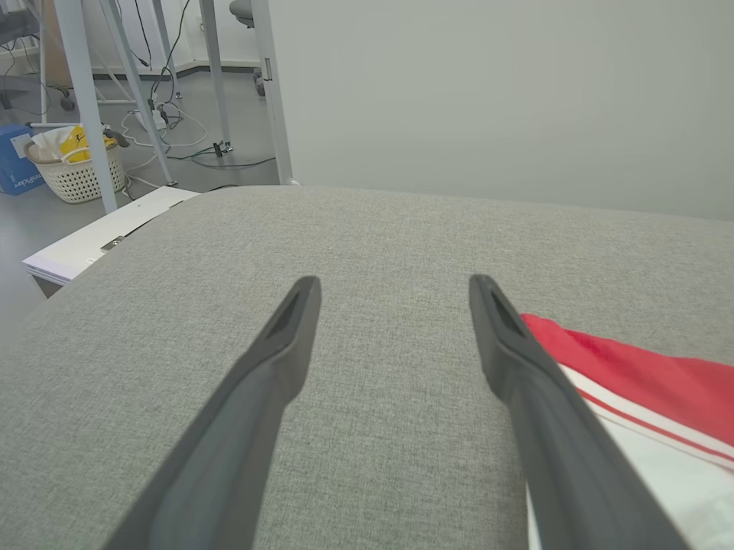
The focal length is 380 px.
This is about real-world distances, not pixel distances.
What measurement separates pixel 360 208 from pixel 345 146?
0.321 metres

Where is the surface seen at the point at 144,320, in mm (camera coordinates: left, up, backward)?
(161, -33, -274)

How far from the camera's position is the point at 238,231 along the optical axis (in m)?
0.366

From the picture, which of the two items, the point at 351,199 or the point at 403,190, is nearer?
the point at 351,199

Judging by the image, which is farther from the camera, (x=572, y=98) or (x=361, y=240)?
(x=572, y=98)

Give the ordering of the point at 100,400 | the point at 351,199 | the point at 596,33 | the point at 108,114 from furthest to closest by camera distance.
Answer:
the point at 108,114 → the point at 596,33 → the point at 351,199 → the point at 100,400

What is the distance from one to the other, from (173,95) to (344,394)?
8.589 feet

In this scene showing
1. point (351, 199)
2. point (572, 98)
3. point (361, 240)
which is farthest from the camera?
point (572, 98)

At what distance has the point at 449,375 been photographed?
0.220m

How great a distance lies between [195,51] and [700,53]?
9.605 feet

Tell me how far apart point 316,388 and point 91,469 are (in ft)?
0.393

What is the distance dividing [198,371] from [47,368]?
0.349 feet

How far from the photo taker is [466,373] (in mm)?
220

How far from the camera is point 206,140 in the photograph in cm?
171.8

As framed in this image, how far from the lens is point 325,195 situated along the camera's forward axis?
0.430 meters

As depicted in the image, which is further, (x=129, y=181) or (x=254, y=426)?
(x=129, y=181)

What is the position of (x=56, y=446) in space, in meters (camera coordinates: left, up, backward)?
(0.168, -0.093, -0.202)

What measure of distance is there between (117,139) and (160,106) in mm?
821

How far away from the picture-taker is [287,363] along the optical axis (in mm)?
79

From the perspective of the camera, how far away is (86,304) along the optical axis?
11.75 inches

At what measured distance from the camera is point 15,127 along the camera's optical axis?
4.383 ft

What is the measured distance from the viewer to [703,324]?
0.239 metres

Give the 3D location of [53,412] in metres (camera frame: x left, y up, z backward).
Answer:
(0.182, -0.080, -0.219)
